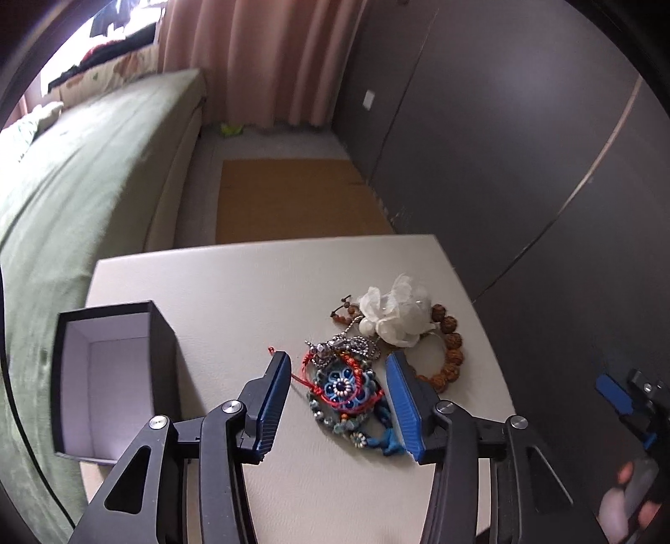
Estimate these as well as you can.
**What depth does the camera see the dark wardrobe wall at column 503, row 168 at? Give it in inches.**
19.2 inches

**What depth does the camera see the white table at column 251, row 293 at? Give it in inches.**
9.1 inches

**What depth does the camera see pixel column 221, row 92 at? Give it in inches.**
38.4 inches

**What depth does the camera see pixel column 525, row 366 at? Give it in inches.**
19.5 inches

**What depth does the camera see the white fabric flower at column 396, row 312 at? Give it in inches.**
8.1 inches

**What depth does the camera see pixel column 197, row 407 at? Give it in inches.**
6.6 inches

